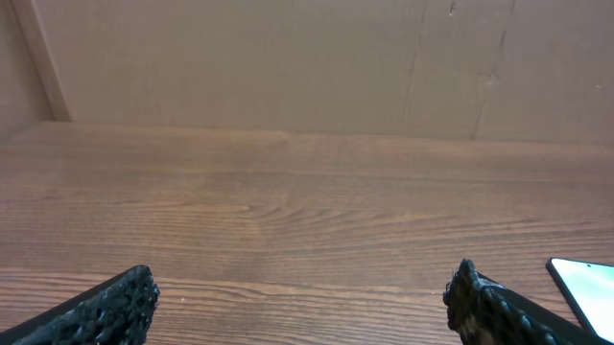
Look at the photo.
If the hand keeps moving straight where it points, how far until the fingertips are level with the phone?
15.8 cm
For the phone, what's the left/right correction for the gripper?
27.3 cm to the right
